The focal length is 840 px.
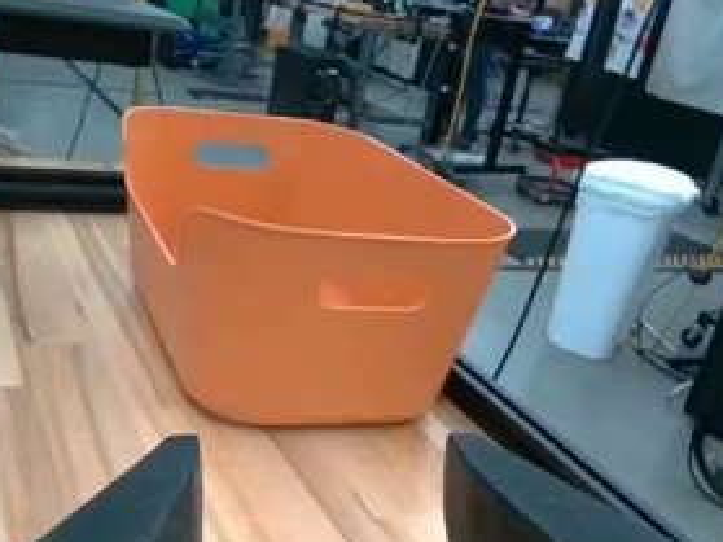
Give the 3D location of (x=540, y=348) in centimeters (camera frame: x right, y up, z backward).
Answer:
(59.6, -26.9, -293.5)

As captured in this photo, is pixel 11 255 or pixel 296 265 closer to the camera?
pixel 296 265

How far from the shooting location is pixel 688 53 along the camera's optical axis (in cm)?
434.7

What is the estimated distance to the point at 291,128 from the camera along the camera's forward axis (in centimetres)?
63.3

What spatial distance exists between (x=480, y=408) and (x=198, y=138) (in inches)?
11.29

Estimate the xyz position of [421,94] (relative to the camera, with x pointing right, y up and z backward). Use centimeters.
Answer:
(31.0, 96.6, -476.5)

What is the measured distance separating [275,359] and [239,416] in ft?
0.140

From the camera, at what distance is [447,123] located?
14.366 feet

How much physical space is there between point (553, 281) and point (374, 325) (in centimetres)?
302.3

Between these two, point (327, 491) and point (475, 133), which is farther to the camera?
point (475, 133)

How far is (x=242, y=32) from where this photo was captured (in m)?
5.021

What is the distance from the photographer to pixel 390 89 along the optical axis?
4.878 meters

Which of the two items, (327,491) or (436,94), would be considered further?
(436,94)

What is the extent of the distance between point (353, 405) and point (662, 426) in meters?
2.282

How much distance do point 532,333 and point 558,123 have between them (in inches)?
73.35

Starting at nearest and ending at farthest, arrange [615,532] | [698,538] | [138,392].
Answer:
[615,532] < [138,392] < [698,538]

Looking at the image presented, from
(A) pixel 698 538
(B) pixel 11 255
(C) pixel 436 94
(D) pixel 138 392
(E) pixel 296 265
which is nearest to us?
(E) pixel 296 265

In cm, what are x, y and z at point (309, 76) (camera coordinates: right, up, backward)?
(-27.9, 99.1, -435.4)

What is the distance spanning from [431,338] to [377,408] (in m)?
0.051

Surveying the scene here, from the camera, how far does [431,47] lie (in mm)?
4474

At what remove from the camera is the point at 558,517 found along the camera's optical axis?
0.081 metres

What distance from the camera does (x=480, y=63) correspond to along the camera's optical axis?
438.7cm

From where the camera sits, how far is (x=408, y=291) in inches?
17.36
